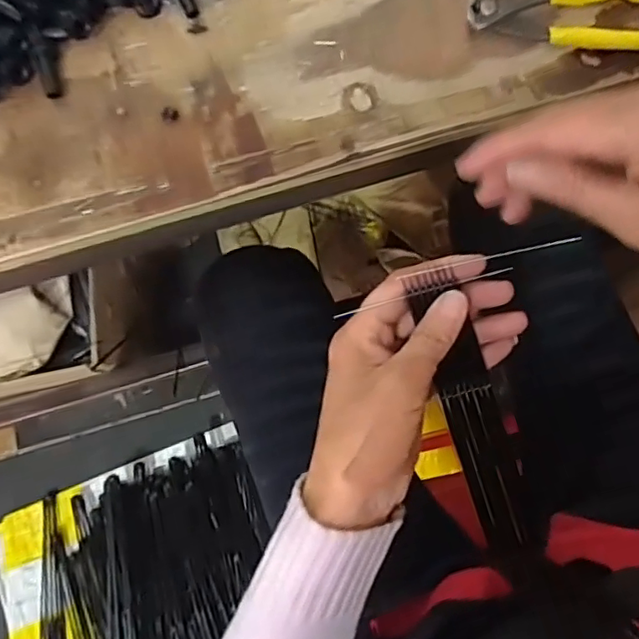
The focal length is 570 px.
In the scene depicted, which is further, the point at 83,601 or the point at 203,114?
the point at 83,601

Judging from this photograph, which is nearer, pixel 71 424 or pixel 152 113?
pixel 152 113

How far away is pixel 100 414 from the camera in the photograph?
1.12 m

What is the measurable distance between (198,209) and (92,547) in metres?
0.89

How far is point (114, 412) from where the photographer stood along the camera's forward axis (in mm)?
1118

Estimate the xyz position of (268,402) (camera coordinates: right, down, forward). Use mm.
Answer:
(-37, 65, 468)

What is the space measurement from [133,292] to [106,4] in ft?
2.27

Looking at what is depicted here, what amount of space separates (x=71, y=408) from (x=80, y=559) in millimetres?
265

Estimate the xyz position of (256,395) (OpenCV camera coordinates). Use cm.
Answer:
(-4.6, 5.9, 46.6)

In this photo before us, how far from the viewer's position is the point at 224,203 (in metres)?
0.40

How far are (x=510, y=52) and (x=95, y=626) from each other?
3.627ft

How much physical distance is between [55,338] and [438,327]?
0.80m

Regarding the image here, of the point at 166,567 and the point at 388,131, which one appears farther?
the point at 166,567

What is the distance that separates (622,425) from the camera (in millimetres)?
444

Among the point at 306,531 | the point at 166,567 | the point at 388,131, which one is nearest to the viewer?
the point at 306,531

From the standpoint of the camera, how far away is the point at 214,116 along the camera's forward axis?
40.7cm

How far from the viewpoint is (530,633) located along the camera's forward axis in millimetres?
370

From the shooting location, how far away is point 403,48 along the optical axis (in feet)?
1.29

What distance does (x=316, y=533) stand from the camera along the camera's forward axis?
0.28m

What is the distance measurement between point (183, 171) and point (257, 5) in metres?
0.14

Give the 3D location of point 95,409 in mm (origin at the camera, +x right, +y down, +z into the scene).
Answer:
(-391, 158, 1109)

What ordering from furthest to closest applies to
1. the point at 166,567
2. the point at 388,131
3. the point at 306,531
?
the point at 166,567 > the point at 388,131 > the point at 306,531

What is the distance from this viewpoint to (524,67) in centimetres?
37.4
